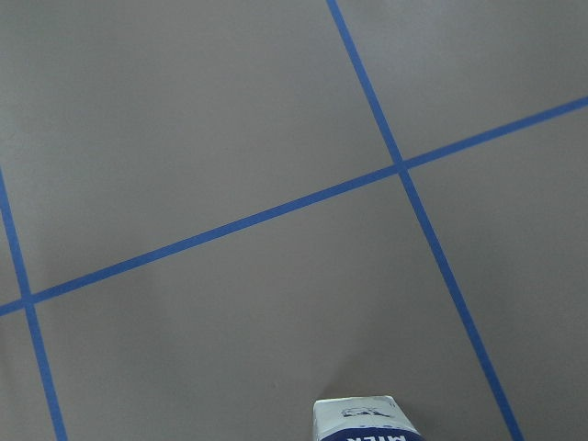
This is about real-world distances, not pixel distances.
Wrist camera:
As the crow flies, pixel (162, 44) to pixel (405, 347) is 41 centimetres.
Pixel (522, 163) has a depth from the camera of 44 centimetres.
The distance from pixel (288, 363) to pixel (277, 50) is 33 centimetres.
Relative to the camera, pixel (162, 44) sits at a depth of 47 centimetres.
Pixel (5, 352) appears at a camera distance of 42 centimetres.
Pixel (463, 46) lies at roughly 47 centimetres from the camera.
Pixel (405, 347) sits 41 centimetres from the camera.
